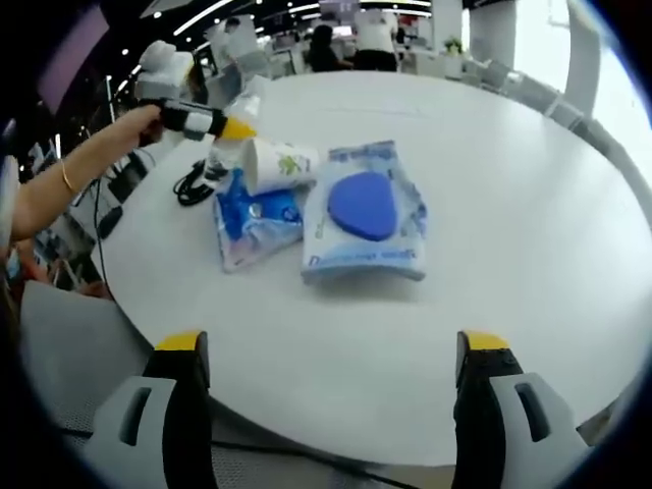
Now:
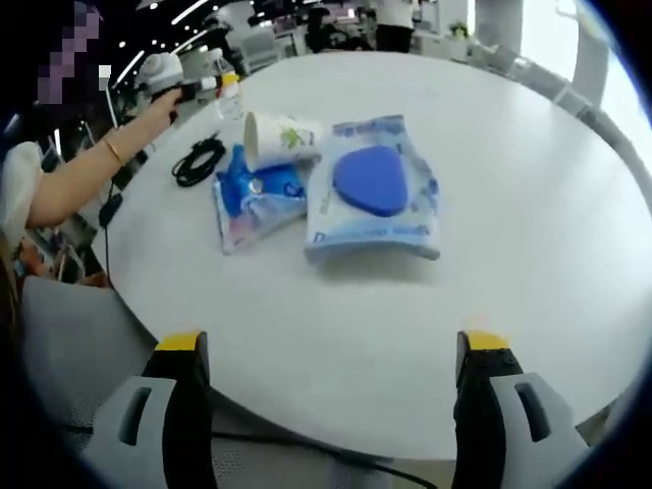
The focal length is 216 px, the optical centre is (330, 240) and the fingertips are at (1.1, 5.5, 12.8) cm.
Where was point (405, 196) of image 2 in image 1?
[395, 220]
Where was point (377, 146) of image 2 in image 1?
[369, 171]
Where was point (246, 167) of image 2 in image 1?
[245, 191]
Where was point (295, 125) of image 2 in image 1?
[293, 151]
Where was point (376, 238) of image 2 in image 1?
[366, 262]
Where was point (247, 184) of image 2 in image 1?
[247, 208]
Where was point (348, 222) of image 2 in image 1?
[341, 246]
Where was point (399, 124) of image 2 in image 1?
[391, 150]
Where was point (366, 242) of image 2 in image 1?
[356, 266]
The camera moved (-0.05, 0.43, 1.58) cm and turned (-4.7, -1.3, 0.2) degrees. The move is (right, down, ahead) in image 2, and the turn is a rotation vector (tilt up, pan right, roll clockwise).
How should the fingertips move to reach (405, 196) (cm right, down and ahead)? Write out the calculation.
In image 1: (395, 220)
Lens distortion: small
Without the rotation = (395, 220) rotated by (4.7, 1.3, -0.2) degrees = (401, 201)
Parallax in y = 201 − 196 = 5 px, too small to triangulate
Estimated depth ≈ 18.9 cm
Right of the camera ≈ 7.0 cm
Down from the camera ≈ -4.2 cm
From the fingertips = (right, down, depth) − fingertips = (7.0, -4.2, 18.9) − (1.1, 5.5, 12.8) = (5.9, -9.7, 6.1) cm
Is that point where the fingertips would close? no
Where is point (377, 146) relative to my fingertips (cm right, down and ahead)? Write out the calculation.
In image 1: (369, 171)
Lens distortion: small
Without the rotation = (369, 171) rotated by (4.7, 1.3, -0.2) degrees = (375, 150)
Parallax in y = 150 − 146 = 4 px, too small to triangulate
Estimated depth ≈ 24.3 cm
Right of the camera ≈ 5.8 cm
Down from the camera ≈ -11.6 cm
From the fingertips = (right, down, depth) − fingertips = (5.8, -11.6, 24.3) − (1.1, 5.5, 12.8) = (4.7, -17.1, 11.5) cm
Is that point where the fingertips would close? no
